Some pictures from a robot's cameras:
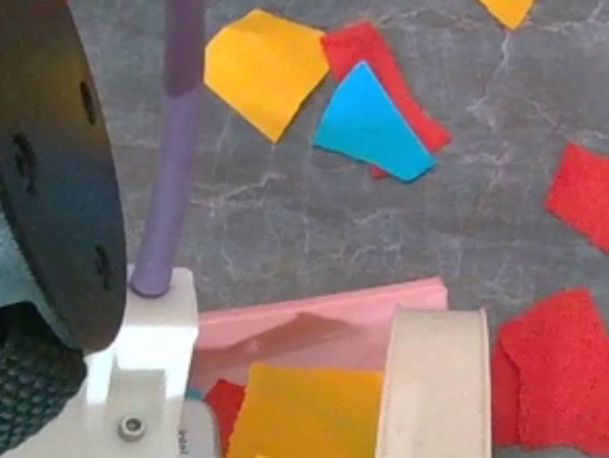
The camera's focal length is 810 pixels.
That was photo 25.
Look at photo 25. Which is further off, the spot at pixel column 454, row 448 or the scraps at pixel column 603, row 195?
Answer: the scraps at pixel column 603, row 195
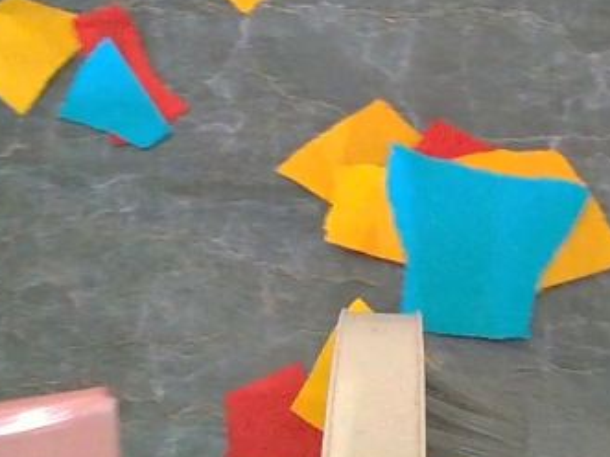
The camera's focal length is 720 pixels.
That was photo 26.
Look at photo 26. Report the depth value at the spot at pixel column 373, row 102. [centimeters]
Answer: 28.6 cm
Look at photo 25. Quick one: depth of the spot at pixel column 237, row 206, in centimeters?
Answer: 30.8 cm
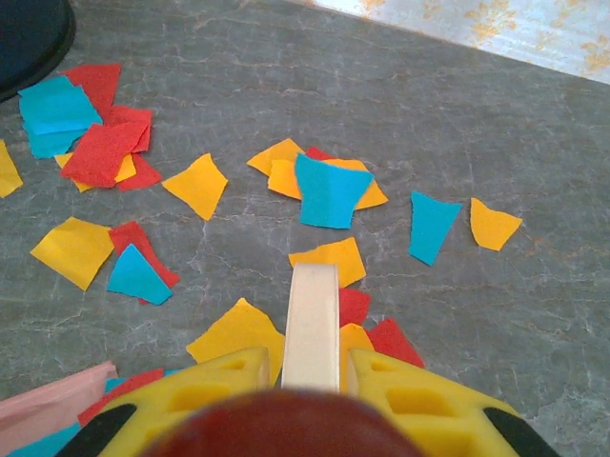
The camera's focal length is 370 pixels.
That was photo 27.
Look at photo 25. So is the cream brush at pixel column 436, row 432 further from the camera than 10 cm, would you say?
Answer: yes
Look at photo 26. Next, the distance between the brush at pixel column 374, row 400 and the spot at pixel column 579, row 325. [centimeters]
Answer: 11.2 cm
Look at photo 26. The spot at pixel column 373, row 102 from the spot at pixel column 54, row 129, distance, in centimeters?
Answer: 12.7 cm
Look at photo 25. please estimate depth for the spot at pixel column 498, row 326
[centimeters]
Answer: 26.6 cm
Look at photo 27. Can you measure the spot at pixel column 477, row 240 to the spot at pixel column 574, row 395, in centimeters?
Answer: 13.7 cm
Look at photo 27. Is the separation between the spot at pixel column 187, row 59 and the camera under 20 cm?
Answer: no
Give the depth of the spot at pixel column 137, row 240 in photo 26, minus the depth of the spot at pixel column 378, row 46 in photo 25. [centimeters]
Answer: -4.9 cm
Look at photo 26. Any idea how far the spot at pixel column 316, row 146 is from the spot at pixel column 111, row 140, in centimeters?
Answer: 8.1 cm
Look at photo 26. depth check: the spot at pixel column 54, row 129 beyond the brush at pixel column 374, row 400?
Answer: yes
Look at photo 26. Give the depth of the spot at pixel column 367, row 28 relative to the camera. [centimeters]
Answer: 30.1 cm
